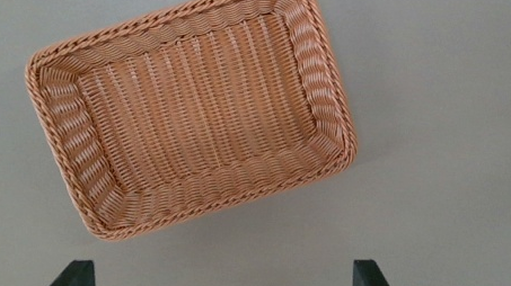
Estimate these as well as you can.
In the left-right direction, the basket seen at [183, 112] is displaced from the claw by 8.0 centimetres to the left.
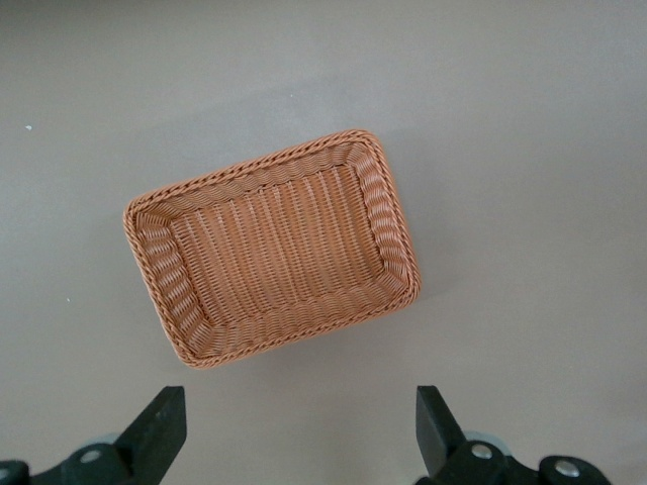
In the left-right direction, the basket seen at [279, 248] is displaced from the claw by 5.8 centimetres to the left.
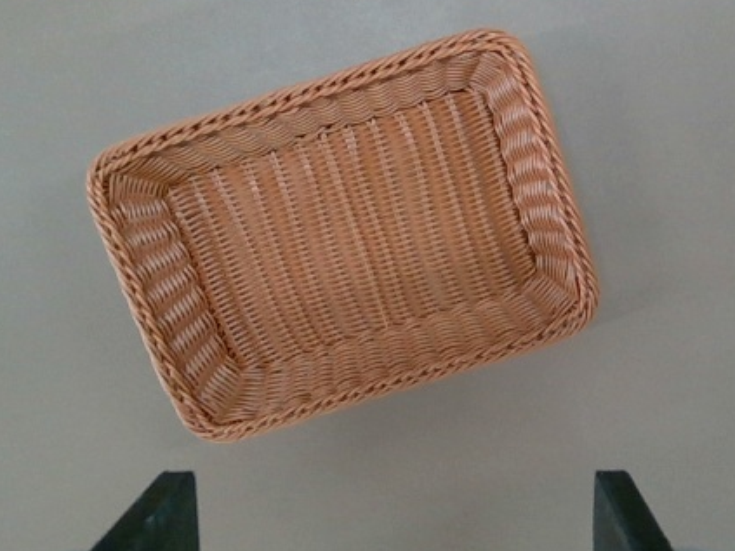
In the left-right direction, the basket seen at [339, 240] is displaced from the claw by 7.4 centimetres to the left.
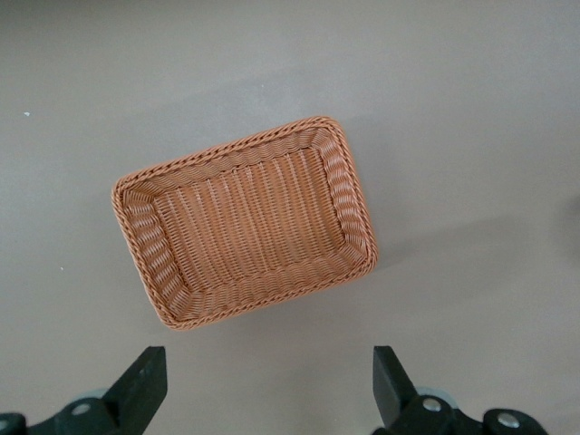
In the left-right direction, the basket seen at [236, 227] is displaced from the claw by 7.9 centimetres to the left.
